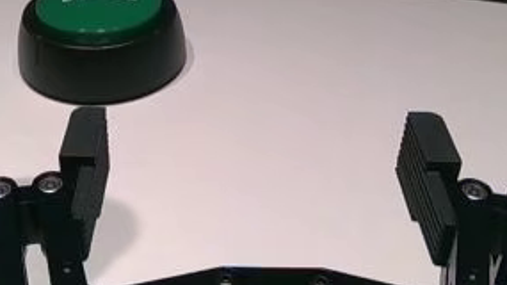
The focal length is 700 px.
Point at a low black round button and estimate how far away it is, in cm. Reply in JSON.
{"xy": [100, 36], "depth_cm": 33.2}
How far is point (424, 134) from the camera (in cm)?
16.4
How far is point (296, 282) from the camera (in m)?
0.11
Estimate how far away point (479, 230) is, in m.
0.14
